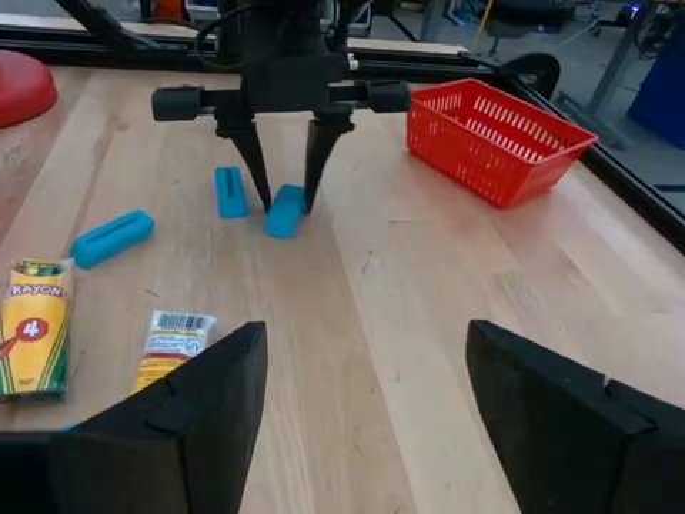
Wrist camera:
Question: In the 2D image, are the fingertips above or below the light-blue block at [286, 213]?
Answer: Below

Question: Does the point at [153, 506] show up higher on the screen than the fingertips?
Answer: Nope

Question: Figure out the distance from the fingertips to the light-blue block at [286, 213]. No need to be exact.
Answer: 26 centimeters

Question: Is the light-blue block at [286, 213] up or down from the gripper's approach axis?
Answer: Down

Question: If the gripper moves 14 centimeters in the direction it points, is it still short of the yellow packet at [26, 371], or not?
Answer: Nope

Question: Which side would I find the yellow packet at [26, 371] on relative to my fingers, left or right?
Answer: Left

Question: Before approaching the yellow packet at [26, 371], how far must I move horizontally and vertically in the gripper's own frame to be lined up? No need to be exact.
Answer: Left: 16 centimeters, down: 7 centimeters

